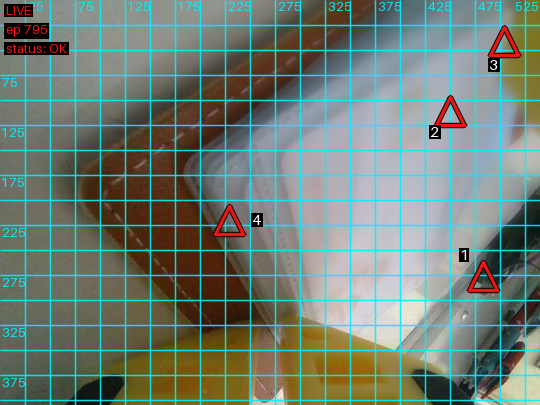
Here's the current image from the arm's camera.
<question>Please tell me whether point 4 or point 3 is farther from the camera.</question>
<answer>point 3</answer>
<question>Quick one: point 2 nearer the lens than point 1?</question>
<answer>yes</answer>
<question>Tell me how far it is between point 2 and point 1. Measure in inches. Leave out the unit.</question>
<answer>11.5</answer>
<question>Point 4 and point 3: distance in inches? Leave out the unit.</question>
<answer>2.9</answer>
